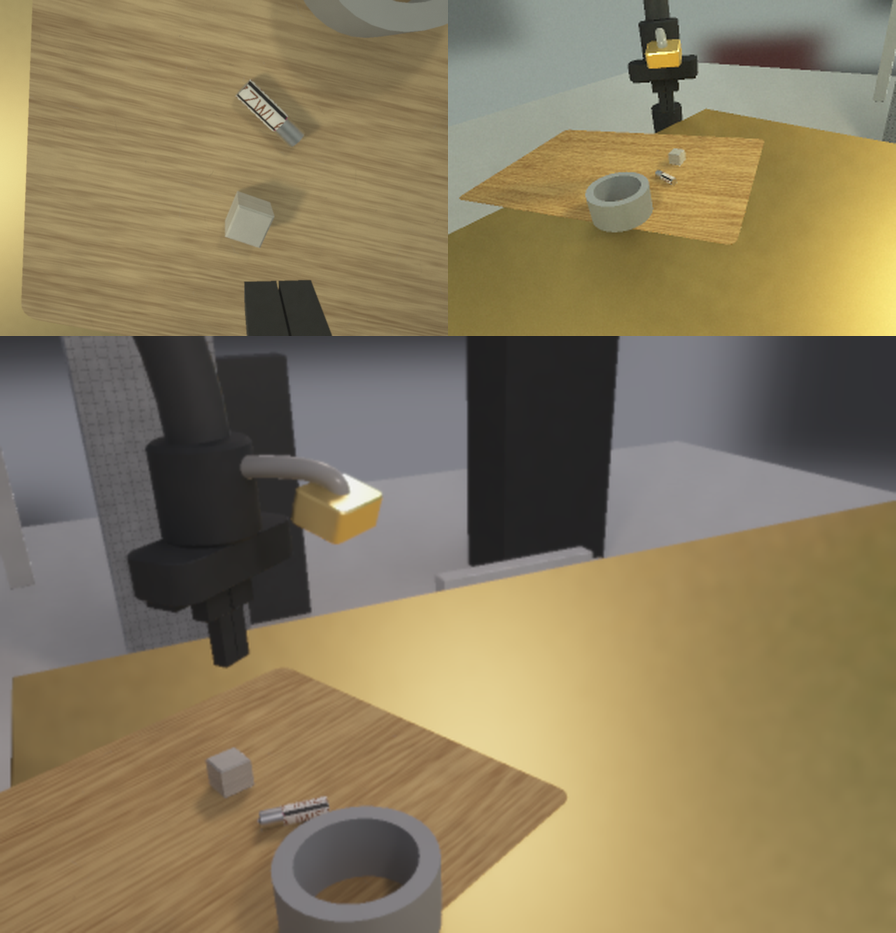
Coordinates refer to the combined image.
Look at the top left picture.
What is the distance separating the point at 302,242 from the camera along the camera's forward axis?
0.25 metres

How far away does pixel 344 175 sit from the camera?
23.5 centimetres

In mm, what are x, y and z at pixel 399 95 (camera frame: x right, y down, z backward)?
(116, -47, -217)

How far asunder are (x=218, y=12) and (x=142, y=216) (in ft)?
0.49

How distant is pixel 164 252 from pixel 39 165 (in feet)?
0.36

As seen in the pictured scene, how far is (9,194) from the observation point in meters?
0.24

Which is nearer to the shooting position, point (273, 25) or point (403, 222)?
point (273, 25)

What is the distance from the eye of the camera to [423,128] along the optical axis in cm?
22.4

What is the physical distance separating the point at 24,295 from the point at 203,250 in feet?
0.50

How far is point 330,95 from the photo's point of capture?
0.712ft

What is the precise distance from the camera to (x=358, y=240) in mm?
251

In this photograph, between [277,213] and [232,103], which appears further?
[277,213]

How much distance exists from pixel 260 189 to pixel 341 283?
0.10m

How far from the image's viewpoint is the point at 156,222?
0.810 ft

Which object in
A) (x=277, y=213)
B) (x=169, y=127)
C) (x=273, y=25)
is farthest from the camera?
(x=277, y=213)

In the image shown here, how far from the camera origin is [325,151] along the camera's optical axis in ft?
0.75

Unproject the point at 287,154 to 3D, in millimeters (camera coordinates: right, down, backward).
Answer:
(44, -9, -230)

